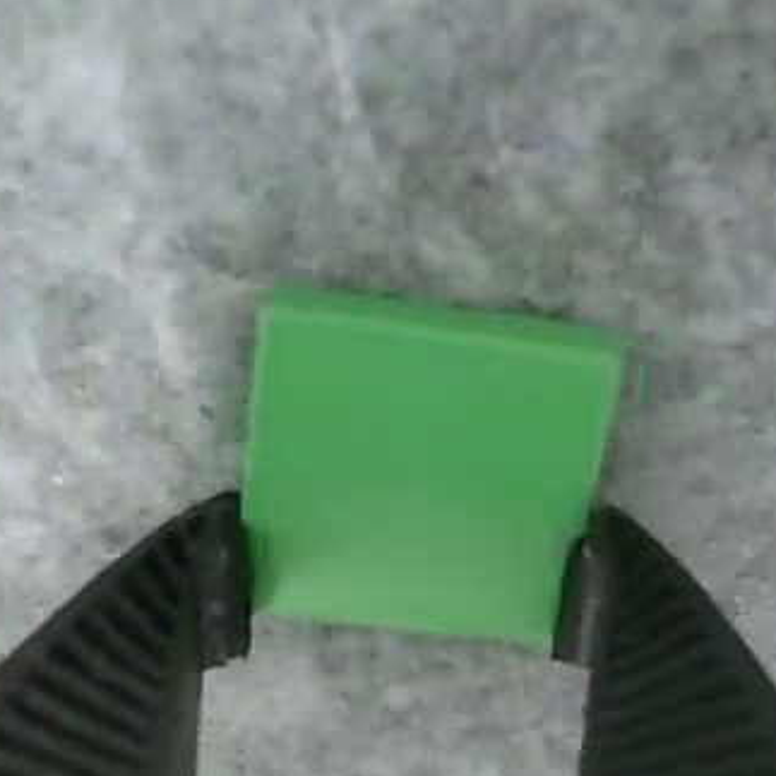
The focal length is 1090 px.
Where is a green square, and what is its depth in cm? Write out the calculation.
Position in the image: (433, 450)
Endpoints: (245, 445), (598, 491)
Apparent span = sqrt((598 - 245)^2 + (491 - 445)^2) = 356 px
Physical span: about 3.7 cm
Distance from the camera = focal length * physical span / apparent span = 1090 * 3.7 / 356 = 11.3 cm
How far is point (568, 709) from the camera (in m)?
0.14
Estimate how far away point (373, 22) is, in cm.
10.6
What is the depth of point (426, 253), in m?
0.11
